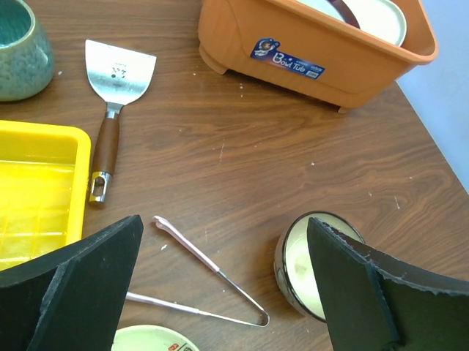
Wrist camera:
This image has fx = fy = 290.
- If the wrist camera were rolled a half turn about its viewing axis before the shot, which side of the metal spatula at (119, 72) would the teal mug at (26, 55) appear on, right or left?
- right
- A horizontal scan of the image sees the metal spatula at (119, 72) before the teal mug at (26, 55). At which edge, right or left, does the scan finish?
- left
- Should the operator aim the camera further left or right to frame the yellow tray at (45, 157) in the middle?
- left
